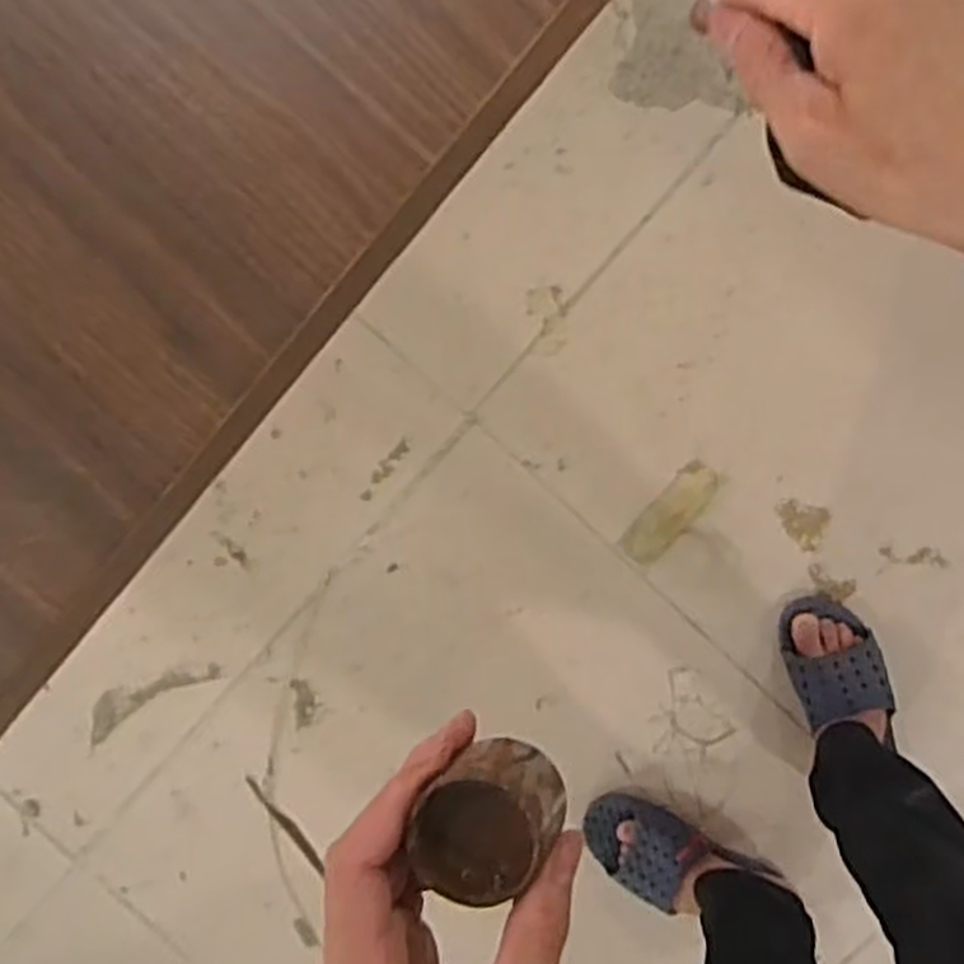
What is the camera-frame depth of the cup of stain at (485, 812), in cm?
34.5
